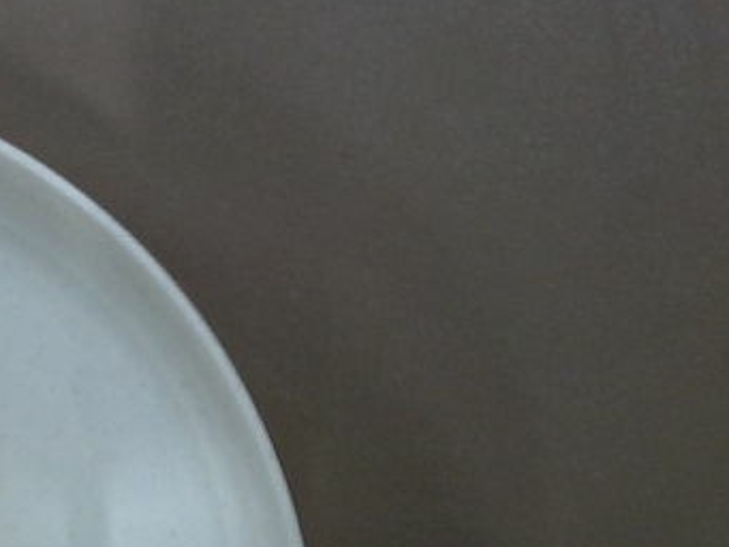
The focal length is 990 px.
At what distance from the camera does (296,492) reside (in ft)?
0.636

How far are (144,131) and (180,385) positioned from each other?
0.050 m

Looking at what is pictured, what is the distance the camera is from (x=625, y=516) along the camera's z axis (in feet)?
0.627

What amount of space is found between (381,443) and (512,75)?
0.073 m

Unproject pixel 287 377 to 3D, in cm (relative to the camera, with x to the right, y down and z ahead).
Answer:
(-1.5, 2.0, 19.2)

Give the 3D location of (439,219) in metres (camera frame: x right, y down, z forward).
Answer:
(0.014, -0.010, 0.188)

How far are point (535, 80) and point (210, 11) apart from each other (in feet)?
0.204

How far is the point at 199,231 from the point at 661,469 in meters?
0.097

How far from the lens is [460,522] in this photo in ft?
0.633

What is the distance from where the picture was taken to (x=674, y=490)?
190mm

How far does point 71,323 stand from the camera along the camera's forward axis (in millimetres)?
189

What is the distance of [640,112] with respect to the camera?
0.185 m

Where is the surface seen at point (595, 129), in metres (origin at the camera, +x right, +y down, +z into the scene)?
(0.042, -0.026, 0.186)

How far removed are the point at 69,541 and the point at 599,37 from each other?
0.460 ft

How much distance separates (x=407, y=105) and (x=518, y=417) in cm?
6.2

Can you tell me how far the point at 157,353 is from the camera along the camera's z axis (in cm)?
18.5

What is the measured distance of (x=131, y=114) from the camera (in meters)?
0.189

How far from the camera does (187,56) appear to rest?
0.188m
